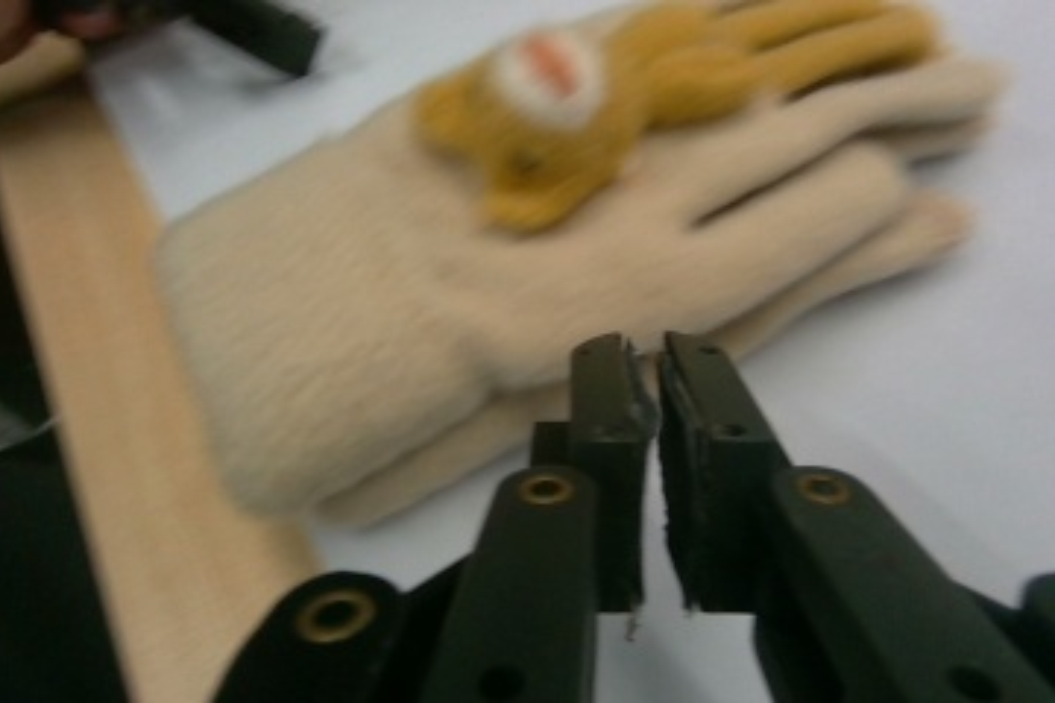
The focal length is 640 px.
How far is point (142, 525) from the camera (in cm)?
16.4
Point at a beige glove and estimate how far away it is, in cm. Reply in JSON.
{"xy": [379, 323], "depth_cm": 13.0}
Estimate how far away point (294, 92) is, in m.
0.234
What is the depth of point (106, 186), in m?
0.230
